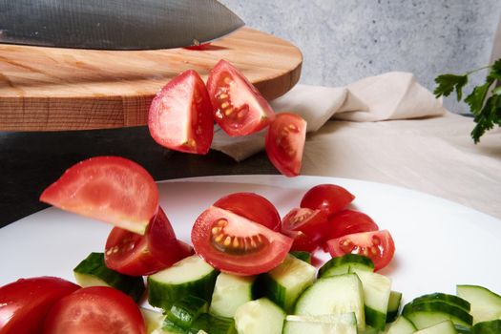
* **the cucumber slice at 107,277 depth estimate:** 40.8 centimetres
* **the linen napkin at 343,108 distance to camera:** 78.6 centimetres
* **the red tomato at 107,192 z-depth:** 37.7 centimetres
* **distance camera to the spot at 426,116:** 83.9 centimetres
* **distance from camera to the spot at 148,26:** 50.4 centimetres
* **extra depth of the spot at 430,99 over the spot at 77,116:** 38.1 centimetres
